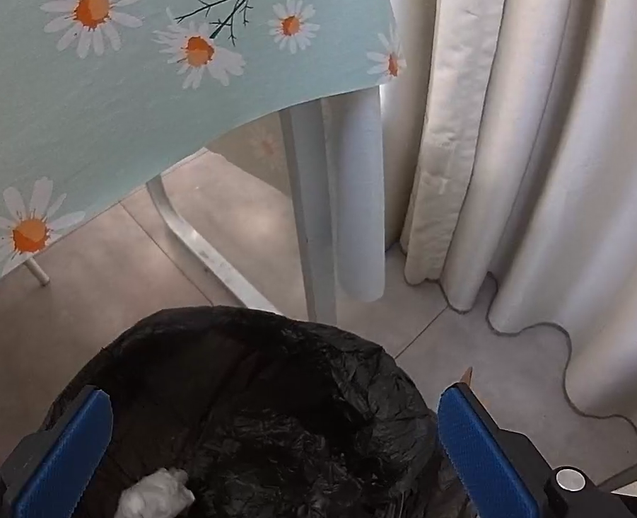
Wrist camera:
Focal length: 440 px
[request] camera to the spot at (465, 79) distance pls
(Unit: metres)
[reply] The depth is 0.558 m.
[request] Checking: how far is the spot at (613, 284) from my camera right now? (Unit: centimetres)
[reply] Its depth is about 61.8 cm.
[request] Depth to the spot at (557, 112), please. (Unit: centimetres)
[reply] It's 52.7 cm away.
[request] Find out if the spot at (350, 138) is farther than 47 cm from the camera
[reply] no
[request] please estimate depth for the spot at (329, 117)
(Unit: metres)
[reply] Close to 0.363 m.
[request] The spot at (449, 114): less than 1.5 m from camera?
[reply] yes
